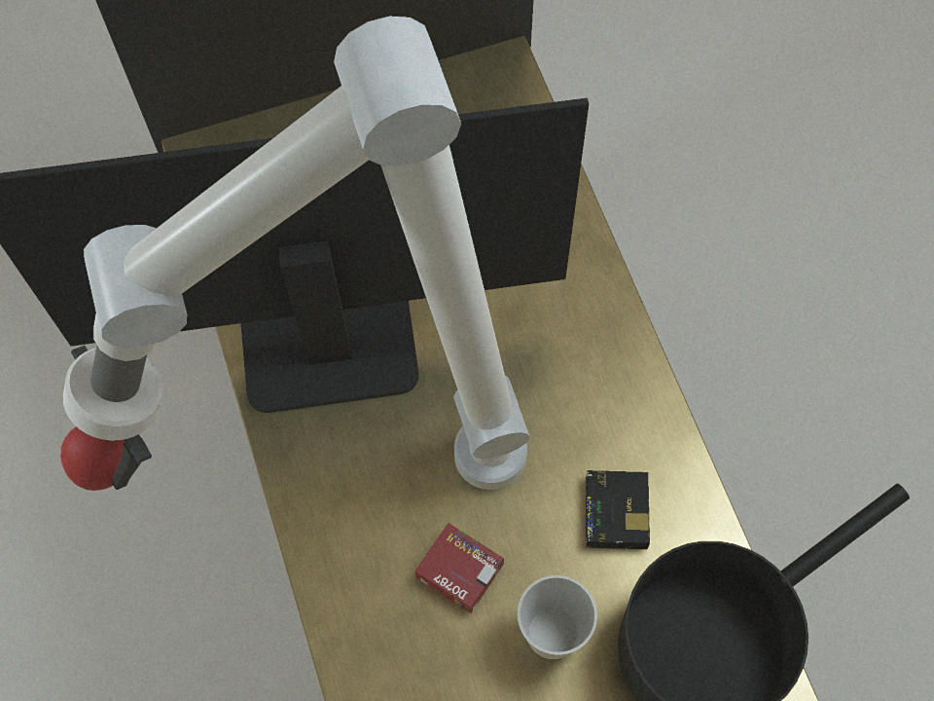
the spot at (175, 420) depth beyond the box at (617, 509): 0.96 m.
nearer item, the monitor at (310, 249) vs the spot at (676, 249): The monitor at (310, 249).
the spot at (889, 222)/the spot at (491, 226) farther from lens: The spot at (889, 222).
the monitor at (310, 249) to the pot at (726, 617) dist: 0.65 m.
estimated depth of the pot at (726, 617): 1.56 m.
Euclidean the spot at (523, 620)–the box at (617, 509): 0.19 m.
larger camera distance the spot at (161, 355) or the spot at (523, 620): The spot at (161, 355).
